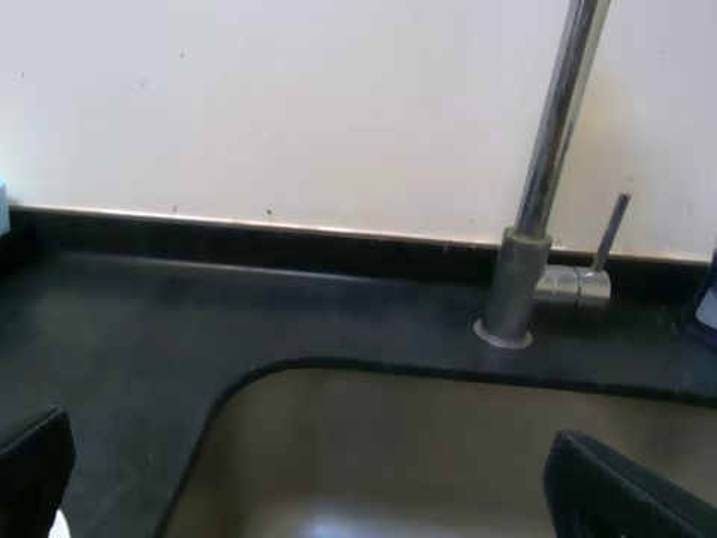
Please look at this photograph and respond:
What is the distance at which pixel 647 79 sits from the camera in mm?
454

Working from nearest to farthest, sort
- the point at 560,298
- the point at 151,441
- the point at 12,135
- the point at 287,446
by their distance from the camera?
1. the point at 151,441
2. the point at 287,446
3. the point at 560,298
4. the point at 12,135

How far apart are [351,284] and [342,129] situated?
0.492 feet

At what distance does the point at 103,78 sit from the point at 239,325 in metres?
0.272

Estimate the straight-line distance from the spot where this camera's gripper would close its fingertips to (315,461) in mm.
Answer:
294

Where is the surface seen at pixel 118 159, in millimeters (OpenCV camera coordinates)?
(-243, -112, 474)

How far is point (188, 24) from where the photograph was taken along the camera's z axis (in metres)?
0.426

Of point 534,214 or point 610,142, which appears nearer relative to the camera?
point 534,214

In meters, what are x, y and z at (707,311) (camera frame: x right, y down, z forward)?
(0.306, 0.038, 0.463)

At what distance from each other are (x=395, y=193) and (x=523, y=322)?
171 millimetres

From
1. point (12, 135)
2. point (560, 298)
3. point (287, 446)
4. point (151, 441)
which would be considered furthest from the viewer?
point (12, 135)

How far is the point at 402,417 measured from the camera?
1.258 feet

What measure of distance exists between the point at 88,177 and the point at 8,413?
10.68 inches

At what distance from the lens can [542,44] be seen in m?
0.440

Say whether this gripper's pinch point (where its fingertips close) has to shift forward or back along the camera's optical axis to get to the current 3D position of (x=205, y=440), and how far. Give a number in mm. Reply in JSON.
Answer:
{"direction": "forward", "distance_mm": 198}

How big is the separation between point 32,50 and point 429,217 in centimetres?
41.4

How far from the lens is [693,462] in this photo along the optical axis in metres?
0.381

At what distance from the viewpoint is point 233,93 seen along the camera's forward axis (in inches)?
17.73

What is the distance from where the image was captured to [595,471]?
86 mm

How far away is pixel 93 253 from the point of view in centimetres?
49.2

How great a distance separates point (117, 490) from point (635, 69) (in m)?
0.513

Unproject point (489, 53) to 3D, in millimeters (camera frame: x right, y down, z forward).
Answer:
(113, -189, 442)

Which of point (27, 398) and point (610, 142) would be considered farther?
point (610, 142)

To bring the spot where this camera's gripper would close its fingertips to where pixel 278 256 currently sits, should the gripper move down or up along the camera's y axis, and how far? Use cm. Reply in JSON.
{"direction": "up", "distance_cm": 4.8}

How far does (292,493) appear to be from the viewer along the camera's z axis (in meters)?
0.350

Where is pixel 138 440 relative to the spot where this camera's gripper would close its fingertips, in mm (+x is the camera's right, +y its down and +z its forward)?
(-126, 70, 190)
